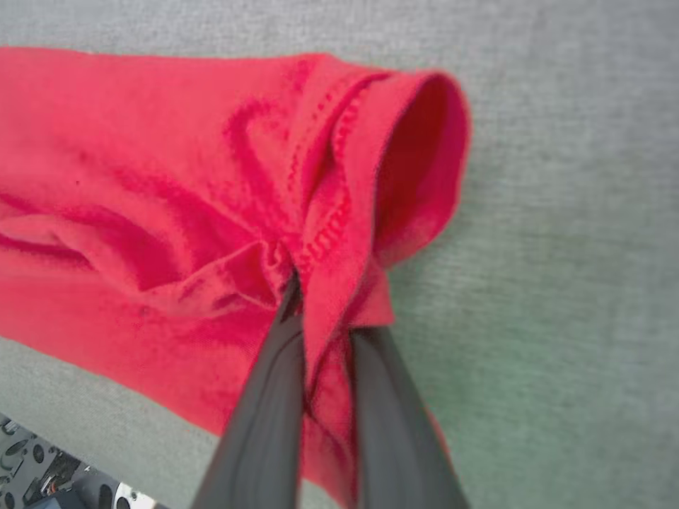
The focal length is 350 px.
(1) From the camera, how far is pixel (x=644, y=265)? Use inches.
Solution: Approximately 3.4 inches.
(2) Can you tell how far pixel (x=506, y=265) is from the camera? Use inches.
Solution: Close to 3.7 inches.
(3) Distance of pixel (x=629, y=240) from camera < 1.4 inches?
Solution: nope
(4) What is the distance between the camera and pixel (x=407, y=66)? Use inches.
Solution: 3.9 inches, roughly.
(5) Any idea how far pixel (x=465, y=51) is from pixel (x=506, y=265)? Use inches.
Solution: roughly 2.4 inches
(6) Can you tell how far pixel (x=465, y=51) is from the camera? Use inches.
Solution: I'd estimate 3.8 inches.
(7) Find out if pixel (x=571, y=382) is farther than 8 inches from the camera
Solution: nope
